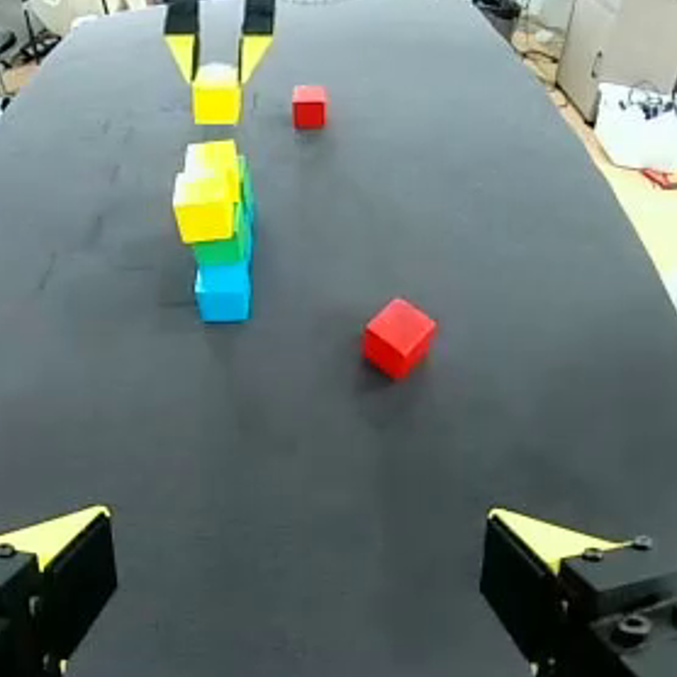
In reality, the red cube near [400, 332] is 3.7 cm wide.
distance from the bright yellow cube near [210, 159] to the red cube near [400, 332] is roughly 15.5 cm
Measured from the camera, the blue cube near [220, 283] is 31.8 cm away.
